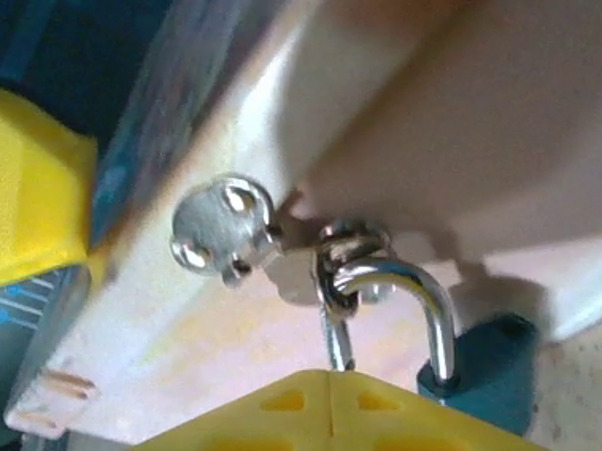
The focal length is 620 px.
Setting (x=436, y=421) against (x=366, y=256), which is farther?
(x=366, y=256)

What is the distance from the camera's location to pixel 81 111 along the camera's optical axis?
0.689 m

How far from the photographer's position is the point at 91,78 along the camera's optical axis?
0.679m

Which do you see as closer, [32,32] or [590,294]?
[590,294]

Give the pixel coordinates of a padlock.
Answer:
(499, 364)

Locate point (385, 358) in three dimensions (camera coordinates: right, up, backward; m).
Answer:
(0.019, -0.030, -0.145)

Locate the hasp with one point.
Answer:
(223,226)

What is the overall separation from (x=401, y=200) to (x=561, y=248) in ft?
0.099

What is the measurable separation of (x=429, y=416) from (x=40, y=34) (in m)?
0.681

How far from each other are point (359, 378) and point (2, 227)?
0.099 m

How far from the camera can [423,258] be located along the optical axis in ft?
0.357

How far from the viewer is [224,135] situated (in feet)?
0.294

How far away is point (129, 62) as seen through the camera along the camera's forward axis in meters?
0.683

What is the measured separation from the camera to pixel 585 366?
12.0 centimetres

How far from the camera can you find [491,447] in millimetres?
70

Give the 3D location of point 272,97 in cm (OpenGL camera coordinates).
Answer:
(-0.4, 1.7, -8.2)

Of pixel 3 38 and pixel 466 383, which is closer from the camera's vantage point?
pixel 466 383

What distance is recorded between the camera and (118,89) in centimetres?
69.0

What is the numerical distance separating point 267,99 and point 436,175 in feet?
0.095
